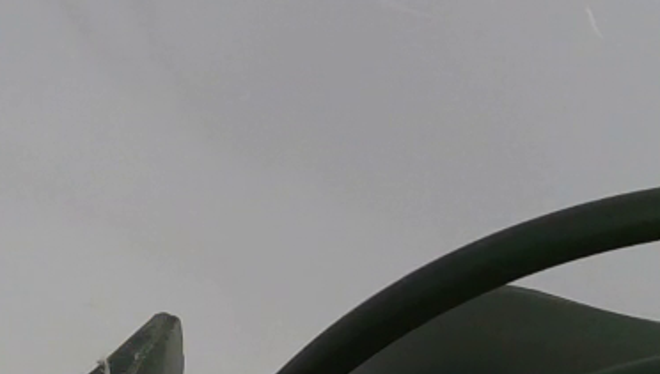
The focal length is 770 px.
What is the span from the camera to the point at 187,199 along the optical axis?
1.121 ft

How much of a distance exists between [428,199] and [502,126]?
44 millimetres

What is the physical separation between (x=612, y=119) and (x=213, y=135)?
0.535 ft

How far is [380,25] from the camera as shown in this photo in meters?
0.301

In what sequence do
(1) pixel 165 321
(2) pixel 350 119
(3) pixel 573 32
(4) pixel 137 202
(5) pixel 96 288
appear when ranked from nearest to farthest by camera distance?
(1) pixel 165 321, (3) pixel 573 32, (2) pixel 350 119, (4) pixel 137 202, (5) pixel 96 288

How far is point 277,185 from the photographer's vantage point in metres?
0.336

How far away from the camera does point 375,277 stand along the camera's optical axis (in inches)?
13.91

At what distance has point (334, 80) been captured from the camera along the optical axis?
1.025 ft

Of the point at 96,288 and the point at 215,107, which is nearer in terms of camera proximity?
the point at 215,107

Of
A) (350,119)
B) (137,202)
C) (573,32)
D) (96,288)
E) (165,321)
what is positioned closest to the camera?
(165,321)

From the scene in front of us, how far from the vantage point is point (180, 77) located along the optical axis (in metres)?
0.315

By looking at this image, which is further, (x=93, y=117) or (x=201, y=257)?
(x=201, y=257)

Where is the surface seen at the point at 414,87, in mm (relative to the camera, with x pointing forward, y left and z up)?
(312, -34, 39)

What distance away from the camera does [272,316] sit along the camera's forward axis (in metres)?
0.369

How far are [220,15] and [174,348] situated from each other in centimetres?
19.6

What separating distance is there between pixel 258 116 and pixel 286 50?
0.101ft

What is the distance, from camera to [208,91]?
31.8 cm

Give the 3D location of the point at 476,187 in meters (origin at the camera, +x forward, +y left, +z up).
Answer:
(0.329, -0.062, 0.000)

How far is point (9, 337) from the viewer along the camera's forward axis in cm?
38.6

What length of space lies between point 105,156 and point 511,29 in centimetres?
17.7

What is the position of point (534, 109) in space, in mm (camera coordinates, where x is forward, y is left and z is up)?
(311, -82, 31)

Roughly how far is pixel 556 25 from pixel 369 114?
79 millimetres
